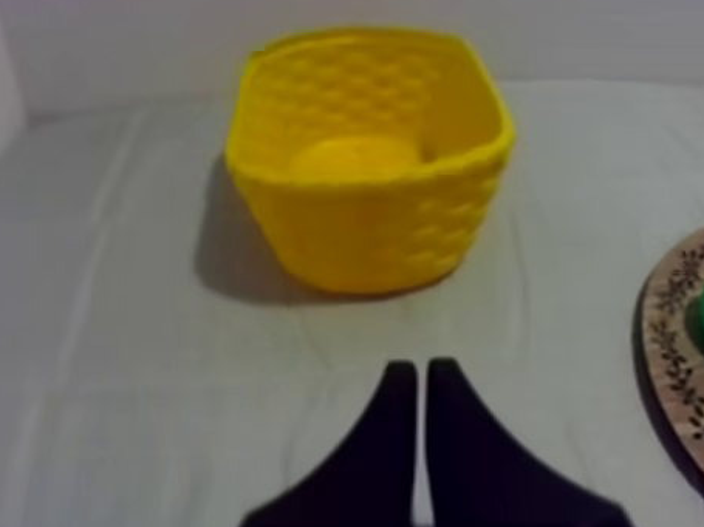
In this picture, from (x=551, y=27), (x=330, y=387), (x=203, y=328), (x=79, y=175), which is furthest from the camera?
(x=551, y=27)

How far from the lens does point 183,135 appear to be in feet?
2.043

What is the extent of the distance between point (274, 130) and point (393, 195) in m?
0.208

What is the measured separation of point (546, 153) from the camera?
57.0 centimetres

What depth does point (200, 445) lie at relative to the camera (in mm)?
346

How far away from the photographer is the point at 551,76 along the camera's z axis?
68.9cm

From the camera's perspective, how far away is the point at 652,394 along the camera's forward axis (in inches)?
13.69

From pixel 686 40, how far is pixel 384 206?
558 millimetres

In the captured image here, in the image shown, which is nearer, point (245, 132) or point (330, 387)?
point (330, 387)

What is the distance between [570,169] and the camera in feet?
1.798

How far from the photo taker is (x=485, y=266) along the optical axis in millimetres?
453

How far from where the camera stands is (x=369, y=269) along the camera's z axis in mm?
403

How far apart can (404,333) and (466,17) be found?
41.8 cm

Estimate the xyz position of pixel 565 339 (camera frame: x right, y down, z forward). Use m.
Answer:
(0.146, 0.052, 0.390)

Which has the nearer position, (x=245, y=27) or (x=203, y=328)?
(x=203, y=328)

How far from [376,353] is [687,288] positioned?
0.240 meters

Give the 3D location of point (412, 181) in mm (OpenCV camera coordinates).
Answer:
(35, -48, 345)

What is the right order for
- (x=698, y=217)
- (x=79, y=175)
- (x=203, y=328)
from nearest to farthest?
(x=203, y=328)
(x=698, y=217)
(x=79, y=175)

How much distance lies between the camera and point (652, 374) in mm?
344

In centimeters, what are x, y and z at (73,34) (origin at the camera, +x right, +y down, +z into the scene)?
(-34.1, -27.3, 62.7)

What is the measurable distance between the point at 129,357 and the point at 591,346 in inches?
12.70

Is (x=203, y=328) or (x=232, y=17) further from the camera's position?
(x=232, y=17)

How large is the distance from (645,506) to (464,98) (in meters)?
0.344
